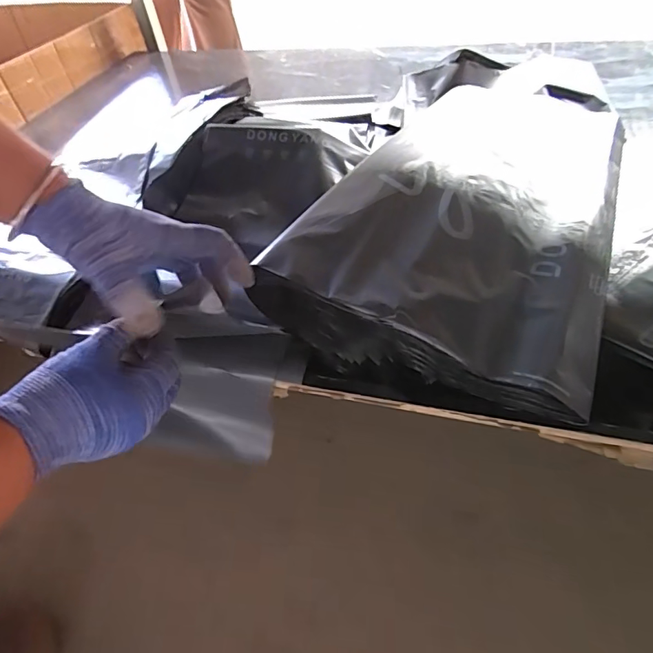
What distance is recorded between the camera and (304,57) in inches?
43.37

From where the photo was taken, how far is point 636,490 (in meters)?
0.596

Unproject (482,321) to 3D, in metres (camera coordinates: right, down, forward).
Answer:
(0.150, -0.005, 0.440)

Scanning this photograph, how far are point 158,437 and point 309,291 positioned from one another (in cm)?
24.9

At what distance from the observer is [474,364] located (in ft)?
1.351

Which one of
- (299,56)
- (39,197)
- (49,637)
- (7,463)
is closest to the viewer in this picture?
(7,463)

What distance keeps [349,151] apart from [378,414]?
409 mm

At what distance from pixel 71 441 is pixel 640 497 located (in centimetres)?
66.1

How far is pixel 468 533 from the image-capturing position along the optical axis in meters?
0.657

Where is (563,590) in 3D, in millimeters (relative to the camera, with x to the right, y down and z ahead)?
(305, 339, 589)

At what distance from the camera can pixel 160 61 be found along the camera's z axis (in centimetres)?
130.9

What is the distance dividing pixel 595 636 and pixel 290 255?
58.0cm

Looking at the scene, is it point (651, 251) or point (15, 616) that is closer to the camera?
point (651, 251)

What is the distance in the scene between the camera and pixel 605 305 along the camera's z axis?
0.476 metres

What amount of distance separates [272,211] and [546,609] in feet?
2.063

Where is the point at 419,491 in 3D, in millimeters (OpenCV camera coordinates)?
(143, 252, 701)

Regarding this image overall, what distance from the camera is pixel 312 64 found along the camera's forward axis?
3.550 feet

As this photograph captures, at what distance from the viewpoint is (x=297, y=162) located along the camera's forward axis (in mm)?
647

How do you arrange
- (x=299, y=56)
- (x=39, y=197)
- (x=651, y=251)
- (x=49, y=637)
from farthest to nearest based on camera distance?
(x=299, y=56)
(x=49, y=637)
(x=651, y=251)
(x=39, y=197)

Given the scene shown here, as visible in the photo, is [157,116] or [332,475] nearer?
[332,475]

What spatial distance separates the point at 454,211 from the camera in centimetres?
53.3

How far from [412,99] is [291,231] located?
19.55 inches

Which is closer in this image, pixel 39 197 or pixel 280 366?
pixel 39 197
